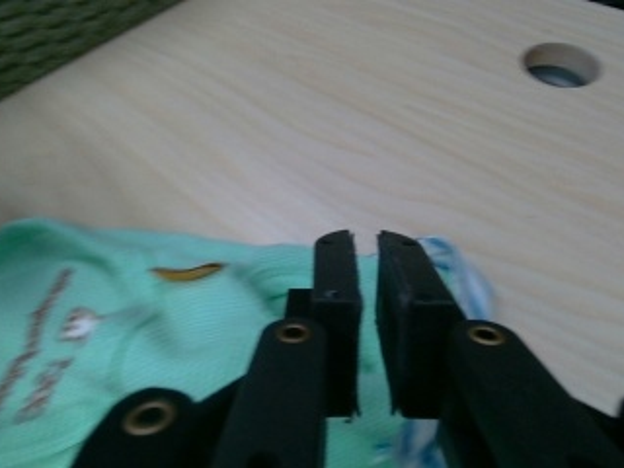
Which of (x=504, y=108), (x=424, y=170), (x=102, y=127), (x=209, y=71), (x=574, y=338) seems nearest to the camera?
(x=574, y=338)

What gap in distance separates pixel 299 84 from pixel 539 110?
0.153 meters

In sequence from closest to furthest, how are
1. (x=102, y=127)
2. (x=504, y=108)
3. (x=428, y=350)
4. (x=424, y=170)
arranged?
(x=428, y=350), (x=424, y=170), (x=504, y=108), (x=102, y=127)

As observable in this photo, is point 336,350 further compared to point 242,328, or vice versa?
point 242,328

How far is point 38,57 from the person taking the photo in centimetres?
31.5

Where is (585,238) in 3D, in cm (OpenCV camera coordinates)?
(13.4, 0.2, 20.3)

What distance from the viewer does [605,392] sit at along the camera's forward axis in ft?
0.542

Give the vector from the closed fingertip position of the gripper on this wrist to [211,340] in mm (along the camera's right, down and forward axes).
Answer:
(-54, 39, 72)

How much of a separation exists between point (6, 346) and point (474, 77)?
0.304 metres

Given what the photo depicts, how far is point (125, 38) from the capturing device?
1.130 ft

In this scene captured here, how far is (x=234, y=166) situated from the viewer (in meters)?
0.252

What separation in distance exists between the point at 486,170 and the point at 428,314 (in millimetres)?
182

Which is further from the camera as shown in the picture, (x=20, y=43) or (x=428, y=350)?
(x=20, y=43)

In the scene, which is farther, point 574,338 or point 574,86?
point 574,86

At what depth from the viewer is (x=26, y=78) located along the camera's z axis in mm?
317

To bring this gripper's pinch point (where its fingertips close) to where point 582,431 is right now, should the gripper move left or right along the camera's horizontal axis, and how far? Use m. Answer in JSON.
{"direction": "right", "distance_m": 0.020}

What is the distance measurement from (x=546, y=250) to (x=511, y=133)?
8.0 centimetres

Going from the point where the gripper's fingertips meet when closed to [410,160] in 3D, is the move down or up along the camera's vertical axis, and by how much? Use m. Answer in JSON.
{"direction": "up", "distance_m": 0.048}

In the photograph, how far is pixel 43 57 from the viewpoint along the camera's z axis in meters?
0.318

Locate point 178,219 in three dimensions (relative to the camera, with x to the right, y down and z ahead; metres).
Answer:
(-0.073, -0.008, 0.234)

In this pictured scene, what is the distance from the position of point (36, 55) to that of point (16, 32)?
0.019m

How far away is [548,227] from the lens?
20.9cm

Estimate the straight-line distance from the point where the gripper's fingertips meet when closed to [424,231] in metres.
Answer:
0.112

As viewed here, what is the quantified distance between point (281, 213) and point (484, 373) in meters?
0.177

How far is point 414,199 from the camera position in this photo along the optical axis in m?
0.226

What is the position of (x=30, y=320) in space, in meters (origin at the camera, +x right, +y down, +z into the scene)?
(-0.135, 0.042, 0.205)

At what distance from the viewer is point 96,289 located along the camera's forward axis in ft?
0.686
